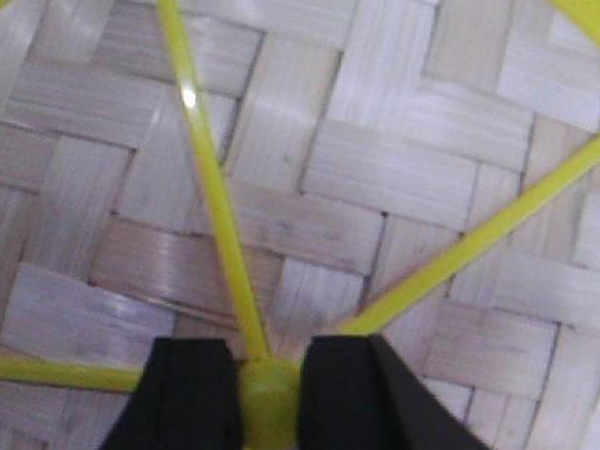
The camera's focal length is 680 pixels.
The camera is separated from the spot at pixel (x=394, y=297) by 14.3 cm.
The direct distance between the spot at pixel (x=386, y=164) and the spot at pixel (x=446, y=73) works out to 2.7 cm.
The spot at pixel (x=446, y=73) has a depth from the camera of 15.6 cm.
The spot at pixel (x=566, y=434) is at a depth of 14.7 cm.
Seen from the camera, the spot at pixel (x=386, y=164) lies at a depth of 14.8 cm.
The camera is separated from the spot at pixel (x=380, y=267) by 14.4 cm.
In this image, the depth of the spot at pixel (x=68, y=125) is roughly 14.5 cm.
